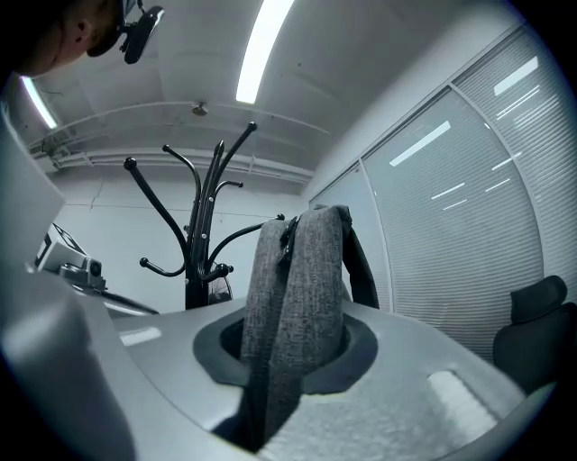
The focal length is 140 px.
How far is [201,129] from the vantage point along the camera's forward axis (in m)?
1.649

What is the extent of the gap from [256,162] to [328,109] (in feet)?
4.584

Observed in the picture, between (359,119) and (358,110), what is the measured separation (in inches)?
5.36

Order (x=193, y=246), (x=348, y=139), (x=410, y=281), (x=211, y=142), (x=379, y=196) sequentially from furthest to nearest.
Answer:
(x=211, y=142), (x=348, y=139), (x=379, y=196), (x=410, y=281), (x=193, y=246)

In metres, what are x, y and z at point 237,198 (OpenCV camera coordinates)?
(-0.790, -0.432, 2.000)

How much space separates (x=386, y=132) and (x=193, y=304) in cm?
161.4

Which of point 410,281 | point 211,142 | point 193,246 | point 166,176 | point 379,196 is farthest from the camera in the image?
point 211,142

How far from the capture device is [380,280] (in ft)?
3.143

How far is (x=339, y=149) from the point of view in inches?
59.79

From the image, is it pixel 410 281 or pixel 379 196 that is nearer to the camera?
pixel 410 281

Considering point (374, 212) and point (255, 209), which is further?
point (255, 209)

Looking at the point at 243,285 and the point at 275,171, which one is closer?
the point at 243,285

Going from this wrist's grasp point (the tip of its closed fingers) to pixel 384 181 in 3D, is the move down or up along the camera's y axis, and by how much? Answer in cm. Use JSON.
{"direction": "up", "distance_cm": 43.8}

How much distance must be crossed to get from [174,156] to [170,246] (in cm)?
176.2

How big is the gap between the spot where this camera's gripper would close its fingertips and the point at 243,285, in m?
1.810

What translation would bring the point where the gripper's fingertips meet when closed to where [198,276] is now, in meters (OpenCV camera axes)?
(-0.182, 0.053, 0.140)

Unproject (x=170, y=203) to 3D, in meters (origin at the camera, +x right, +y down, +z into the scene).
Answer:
(-1.694, -0.325, 1.584)

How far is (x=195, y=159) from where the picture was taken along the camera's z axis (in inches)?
59.64

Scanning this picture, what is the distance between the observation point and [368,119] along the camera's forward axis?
1.082 m

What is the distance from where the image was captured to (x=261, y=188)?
220.5 cm

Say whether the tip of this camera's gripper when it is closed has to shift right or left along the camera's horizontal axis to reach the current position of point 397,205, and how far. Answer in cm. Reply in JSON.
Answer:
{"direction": "right", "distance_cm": 84.4}

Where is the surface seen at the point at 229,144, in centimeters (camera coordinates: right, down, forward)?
(-98.5, -136.1, 195.5)

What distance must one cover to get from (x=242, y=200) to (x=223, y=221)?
17.57 inches

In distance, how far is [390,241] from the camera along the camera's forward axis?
3.030 ft

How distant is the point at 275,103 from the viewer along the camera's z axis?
156.0cm

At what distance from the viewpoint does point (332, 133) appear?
1.627 m

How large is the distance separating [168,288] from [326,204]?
2.331m
